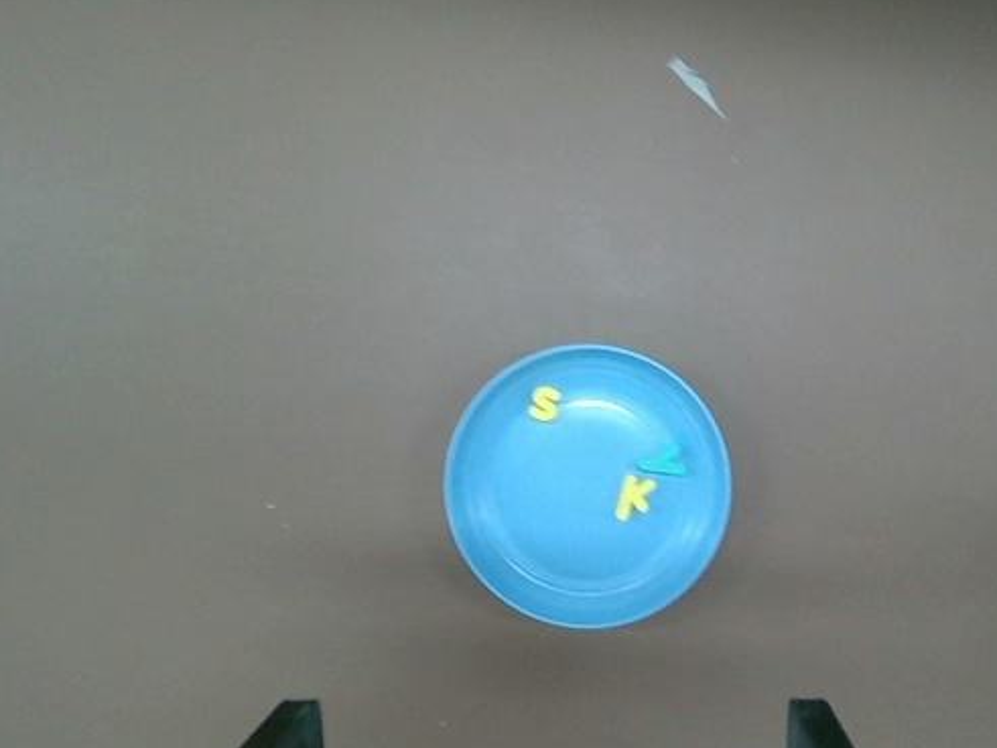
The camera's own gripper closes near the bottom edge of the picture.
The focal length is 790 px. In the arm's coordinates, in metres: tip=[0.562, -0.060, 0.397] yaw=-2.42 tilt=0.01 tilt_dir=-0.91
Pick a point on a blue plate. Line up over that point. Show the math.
Blue plate: pixel (589, 470)
Going straight down, the gripper lands at: (593, 465)
Gap right in the picture ≈ -0.002 m
Gap up in the picture ≈ -0.004 m
Picture right, in the arm's axes = (cos(yaw), sin(yaw)) = (cos(-2.42), sin(-2.42)) = (-0.751, -0.661)
Picture up, in the arm's axes = (-sin(yaw), cos(yaw)) = (0.661, -0.751)
Move = gap right * picture right + gap up * picture up = -0.002 * (-0.751, -0.661) + (-0.004) * (0.661, -0.751) = (-0.001, 0.004) m
Target = tip + move = (0.562, -0.060) + (-0.001, 0.004) = (0.561, -0.056) m
Length of the move = sqrt((-0.001)^2 + 0.004^2) = 0.004 m
Lined up to begin with (within 0.02 m)? 0.004 < 0.02, so yes
